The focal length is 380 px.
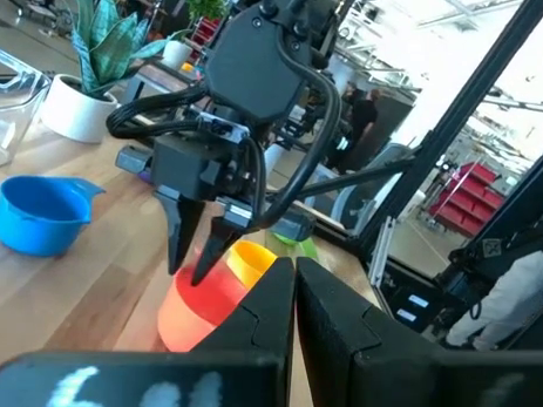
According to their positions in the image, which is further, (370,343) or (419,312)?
(419,312)

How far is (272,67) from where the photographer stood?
238 mm

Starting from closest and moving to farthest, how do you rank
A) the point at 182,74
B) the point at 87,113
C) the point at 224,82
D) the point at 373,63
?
the point at 224,82, the point at 87,113, the point at 182,74, the point at 373,63

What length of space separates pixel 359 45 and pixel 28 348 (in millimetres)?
4813

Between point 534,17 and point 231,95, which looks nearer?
point 231,95

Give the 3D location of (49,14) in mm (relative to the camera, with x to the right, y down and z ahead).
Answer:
(-2538, -2160, 4275)

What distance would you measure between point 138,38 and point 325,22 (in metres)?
0.363

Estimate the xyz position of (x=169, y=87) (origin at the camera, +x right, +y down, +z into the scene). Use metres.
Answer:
(-0.466, -0.529, 1.724)

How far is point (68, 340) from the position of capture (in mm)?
280

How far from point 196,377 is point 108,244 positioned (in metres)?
0.413

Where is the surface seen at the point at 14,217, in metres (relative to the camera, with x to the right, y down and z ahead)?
(-0.211, 0.012, 0.304)

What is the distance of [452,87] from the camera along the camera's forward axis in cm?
417.5

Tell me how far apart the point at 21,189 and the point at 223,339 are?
14.44 inches

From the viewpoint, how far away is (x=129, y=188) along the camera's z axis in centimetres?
55.0

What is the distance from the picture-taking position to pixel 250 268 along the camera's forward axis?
45.7 cm

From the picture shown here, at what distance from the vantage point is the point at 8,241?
0.318m

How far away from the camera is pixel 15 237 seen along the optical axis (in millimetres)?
315

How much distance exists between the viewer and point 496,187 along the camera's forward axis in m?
4.156

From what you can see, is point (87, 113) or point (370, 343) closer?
point (370, 343)

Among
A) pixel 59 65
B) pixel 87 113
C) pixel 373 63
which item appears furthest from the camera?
pixel 373 63

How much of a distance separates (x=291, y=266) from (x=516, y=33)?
0.794m

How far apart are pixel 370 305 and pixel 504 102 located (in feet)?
16.384

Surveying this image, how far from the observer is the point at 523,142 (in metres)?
4.182
